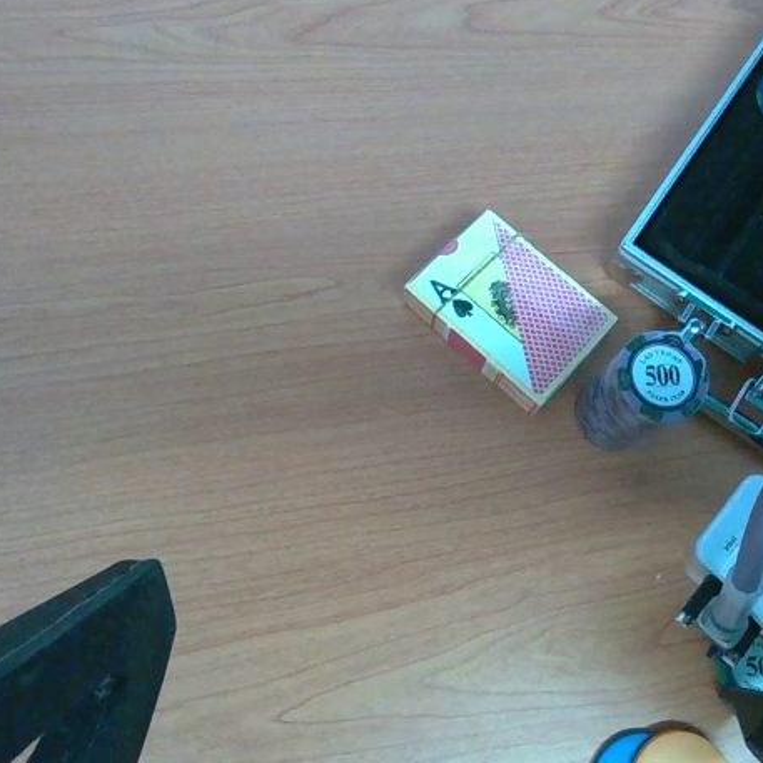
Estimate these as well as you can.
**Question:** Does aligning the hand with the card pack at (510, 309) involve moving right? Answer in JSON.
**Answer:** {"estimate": true}

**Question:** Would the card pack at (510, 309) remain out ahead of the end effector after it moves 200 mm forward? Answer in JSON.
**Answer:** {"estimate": true}

